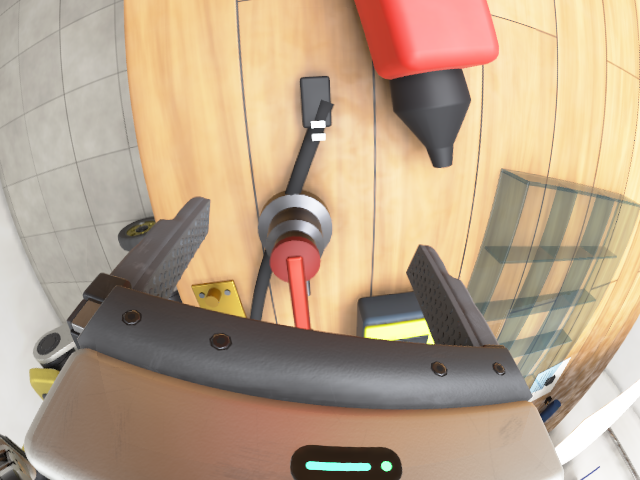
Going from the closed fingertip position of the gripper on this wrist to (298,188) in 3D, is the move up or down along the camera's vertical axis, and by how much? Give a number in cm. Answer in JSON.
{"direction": "up", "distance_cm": 5.1}

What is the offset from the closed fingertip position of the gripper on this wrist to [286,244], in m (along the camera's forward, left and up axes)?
(0.093, 0.025, -0.005)

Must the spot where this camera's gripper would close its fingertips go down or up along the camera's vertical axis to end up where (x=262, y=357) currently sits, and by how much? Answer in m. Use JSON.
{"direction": "down", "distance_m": 0.025}

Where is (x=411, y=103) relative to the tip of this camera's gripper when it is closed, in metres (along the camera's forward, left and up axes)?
(0.068, -0.079, 0.112)

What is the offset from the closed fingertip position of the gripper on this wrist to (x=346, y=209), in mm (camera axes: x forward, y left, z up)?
(174, -32, 33)

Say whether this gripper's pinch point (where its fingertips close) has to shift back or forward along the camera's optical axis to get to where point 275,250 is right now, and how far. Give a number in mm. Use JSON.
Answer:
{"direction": "forward", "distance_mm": 95}

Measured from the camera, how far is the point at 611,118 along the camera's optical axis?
0.922ft

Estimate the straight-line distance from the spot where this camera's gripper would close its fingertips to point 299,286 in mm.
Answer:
116

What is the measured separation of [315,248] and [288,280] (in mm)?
38

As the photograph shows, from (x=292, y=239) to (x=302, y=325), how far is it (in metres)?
0.091

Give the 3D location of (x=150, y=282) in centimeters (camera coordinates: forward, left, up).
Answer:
(8.3, 5.4, -1.4)

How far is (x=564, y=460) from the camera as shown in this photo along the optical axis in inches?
26.09

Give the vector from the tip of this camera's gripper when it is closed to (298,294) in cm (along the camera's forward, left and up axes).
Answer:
(11.1, 1.7, -5.0)

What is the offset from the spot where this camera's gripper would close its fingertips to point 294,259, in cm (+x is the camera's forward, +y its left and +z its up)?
(9.5, 1.9, -1.7)

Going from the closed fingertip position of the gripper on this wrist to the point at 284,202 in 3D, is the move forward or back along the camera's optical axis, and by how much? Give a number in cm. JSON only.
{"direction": "forward", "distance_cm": 14.4}

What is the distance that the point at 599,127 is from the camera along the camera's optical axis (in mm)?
289

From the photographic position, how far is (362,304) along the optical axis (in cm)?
36.8

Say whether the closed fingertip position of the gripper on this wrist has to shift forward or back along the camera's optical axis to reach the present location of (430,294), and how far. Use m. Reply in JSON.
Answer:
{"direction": "back", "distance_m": 0.021}

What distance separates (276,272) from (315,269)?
0.034 meters

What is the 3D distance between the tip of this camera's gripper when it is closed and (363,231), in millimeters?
196
